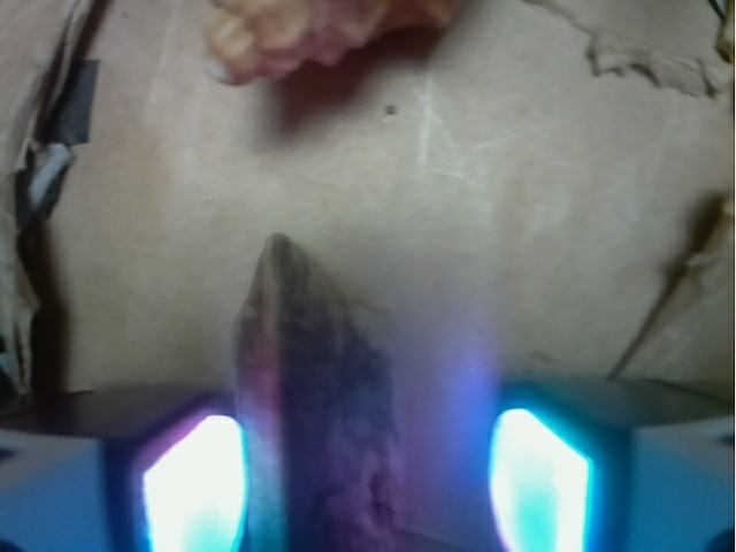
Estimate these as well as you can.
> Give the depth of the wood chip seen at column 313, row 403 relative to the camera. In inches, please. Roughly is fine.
3 in.
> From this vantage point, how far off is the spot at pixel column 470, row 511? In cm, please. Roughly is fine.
6 cm.
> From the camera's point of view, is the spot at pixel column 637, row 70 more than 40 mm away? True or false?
True.
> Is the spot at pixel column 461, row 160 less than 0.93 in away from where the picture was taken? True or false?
False.
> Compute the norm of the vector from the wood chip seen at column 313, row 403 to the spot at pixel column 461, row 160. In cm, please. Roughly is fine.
5 cm.
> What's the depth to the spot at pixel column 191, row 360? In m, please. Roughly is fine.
0.06 m.
